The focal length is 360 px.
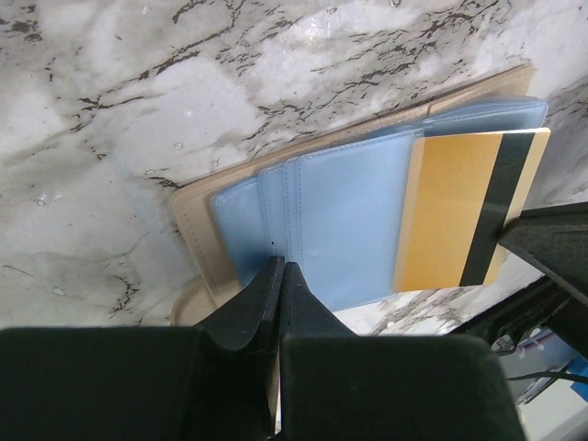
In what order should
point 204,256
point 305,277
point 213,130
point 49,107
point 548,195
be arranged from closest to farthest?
1. point 49,107
2. point 213,130
3. point 204,256
4. point 305,277
5. point 548,195

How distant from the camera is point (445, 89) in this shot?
141 mm

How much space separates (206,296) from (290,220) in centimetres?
4.8

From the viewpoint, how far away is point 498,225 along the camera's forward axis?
161 millimetres

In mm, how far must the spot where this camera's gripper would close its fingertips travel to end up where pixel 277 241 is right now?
15

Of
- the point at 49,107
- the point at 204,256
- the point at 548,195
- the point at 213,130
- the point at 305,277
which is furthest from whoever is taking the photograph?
the point at 548,195

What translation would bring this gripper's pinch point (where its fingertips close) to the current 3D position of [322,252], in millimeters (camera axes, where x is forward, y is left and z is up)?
(4, -18, 7)

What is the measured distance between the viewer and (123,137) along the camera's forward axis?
0.099 meters

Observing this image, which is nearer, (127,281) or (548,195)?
(127,281)

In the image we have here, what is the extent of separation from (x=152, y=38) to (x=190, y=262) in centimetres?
7.8

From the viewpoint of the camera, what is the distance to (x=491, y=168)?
0.466ft

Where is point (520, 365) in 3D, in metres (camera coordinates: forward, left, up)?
(0.506, -0.318, -0.199)

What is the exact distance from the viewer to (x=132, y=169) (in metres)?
0.106

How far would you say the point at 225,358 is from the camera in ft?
0.139

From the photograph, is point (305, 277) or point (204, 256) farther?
point (305, 277)

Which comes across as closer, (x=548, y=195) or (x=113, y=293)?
(x=113, y=293)

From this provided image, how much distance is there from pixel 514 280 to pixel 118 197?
321mm

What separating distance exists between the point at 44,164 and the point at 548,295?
0.418 meters

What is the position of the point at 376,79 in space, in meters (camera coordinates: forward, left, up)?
(0.125, -0.028, 0.051)

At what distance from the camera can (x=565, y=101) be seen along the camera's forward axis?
18.3 cm

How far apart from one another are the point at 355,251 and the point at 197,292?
69mm

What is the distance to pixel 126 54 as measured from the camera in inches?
3.47

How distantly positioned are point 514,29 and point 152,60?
13.5 cm

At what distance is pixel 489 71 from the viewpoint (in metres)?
0.146

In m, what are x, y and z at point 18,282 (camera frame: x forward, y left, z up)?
(0.111, 0.087, -0.018)

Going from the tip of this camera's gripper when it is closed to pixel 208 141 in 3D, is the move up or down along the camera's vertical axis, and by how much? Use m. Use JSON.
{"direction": "up", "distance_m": 0.044}

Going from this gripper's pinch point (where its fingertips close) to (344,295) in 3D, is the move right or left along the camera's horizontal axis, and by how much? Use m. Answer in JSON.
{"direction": "right", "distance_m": 0.030}
